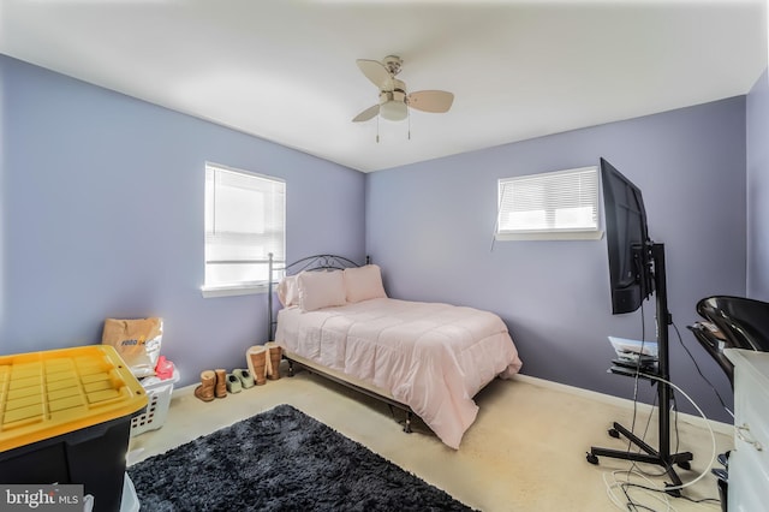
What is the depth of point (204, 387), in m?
2.615
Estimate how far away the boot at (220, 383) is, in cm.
267.2
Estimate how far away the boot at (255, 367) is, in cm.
294.9
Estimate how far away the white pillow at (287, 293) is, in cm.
332.0
